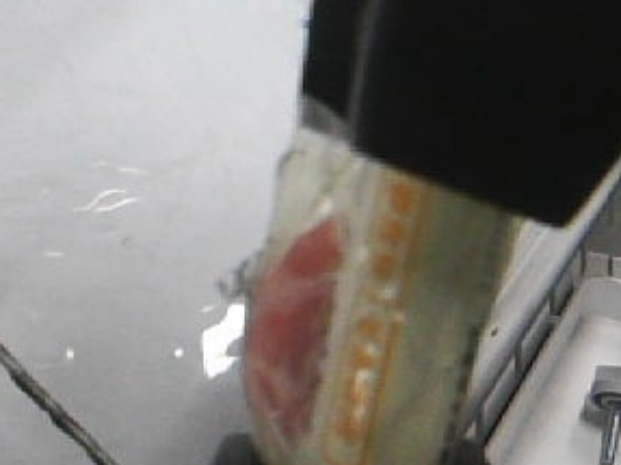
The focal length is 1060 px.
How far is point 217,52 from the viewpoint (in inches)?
10.76

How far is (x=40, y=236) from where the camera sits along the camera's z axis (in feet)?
0.739

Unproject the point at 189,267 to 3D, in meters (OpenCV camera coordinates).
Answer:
(-0.027, 0.008, 0.242)

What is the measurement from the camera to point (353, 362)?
8.9cm

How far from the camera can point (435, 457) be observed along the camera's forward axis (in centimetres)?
9.2

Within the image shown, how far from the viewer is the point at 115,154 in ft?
0.801

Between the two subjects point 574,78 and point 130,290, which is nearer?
point 574,78

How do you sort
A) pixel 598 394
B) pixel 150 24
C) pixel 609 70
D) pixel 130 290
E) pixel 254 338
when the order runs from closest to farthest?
pixel 609 70, pixel 254 338, pixel 130 290, pixel 150 24, pixel 598 394

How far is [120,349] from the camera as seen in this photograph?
0.737 feet

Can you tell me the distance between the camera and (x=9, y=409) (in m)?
0.207

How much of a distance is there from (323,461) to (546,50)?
0.039 metres

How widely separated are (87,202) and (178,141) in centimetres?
3.0

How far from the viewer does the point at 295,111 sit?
0.917 ft

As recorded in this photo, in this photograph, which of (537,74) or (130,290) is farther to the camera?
(130,290)

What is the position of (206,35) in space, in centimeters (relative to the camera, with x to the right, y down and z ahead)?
(-2.7, -5.1, 27.4)

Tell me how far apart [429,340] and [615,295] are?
44.0 cm

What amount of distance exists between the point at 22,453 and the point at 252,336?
0.114 metres

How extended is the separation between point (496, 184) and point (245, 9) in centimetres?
20.8

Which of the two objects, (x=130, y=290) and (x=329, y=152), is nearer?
(x=329, y=152)

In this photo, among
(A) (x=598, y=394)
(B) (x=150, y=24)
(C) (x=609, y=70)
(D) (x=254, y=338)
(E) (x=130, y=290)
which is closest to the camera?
(C) (x=609, y=70)

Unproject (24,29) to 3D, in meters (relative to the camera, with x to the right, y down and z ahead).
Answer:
(-0.065, -0.046, 0.245)

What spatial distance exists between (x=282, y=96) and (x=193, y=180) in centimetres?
4.1

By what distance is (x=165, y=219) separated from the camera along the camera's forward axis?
244mm
